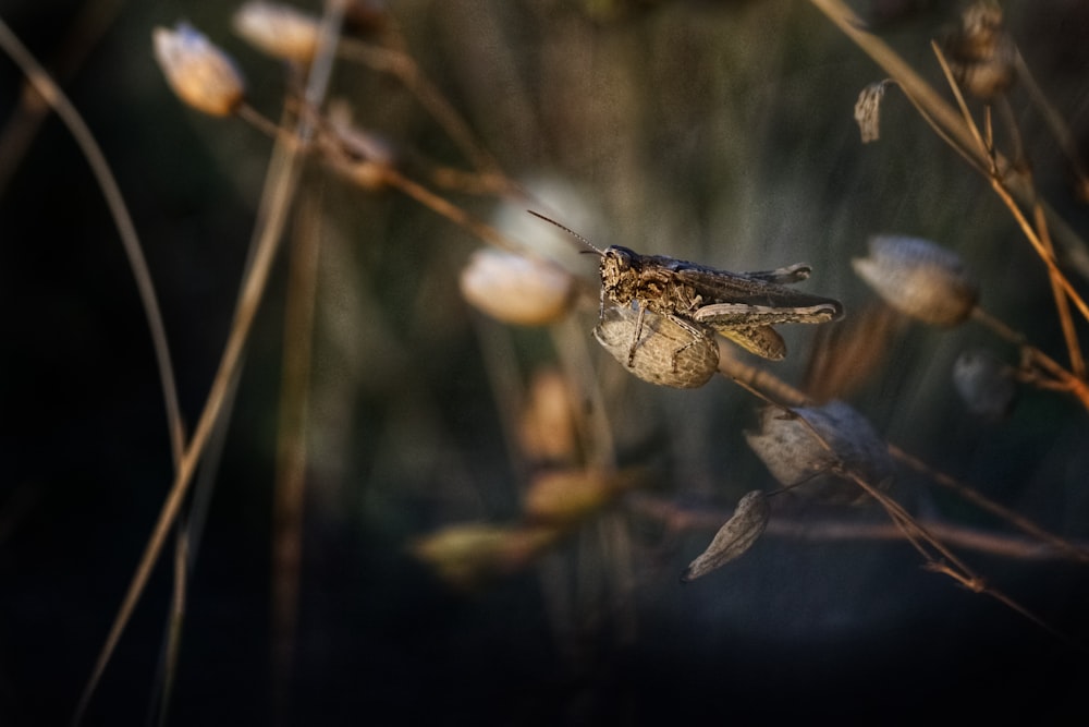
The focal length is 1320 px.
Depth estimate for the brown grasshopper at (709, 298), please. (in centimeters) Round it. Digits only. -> 8
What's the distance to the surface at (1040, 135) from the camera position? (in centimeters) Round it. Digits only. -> 10
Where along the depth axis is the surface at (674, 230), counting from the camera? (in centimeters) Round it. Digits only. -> 13
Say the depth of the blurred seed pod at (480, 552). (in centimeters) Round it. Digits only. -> 12
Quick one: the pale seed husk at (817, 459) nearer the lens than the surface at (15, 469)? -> yes
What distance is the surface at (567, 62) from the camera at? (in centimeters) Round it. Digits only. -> 14
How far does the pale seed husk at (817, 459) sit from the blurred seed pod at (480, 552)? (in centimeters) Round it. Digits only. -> 5
